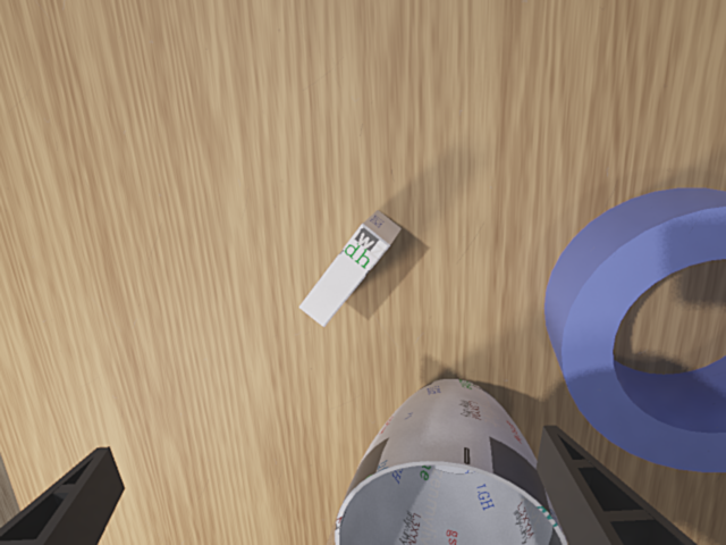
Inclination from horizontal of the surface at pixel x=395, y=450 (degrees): 87
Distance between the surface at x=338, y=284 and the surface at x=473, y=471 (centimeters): 14.4
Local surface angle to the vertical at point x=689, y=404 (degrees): 0
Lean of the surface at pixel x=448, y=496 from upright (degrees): 16
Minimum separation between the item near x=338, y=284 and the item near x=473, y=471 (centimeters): 5.6
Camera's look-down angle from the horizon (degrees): 68
